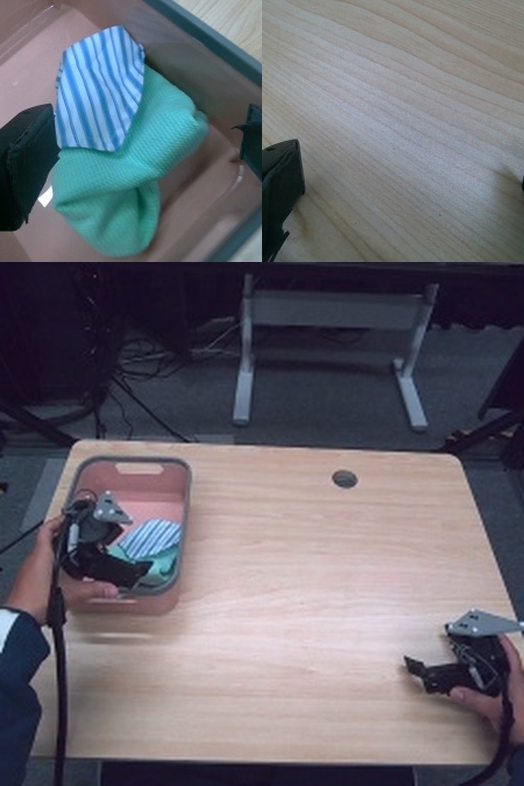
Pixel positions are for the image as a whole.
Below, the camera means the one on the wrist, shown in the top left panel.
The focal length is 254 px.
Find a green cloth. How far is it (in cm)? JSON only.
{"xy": [129, 179], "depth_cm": 15.2}
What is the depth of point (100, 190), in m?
0.146
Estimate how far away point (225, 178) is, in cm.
19.2
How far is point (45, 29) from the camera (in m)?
0.259
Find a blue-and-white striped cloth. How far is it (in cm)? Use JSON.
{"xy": [100, 87], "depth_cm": 16.7}
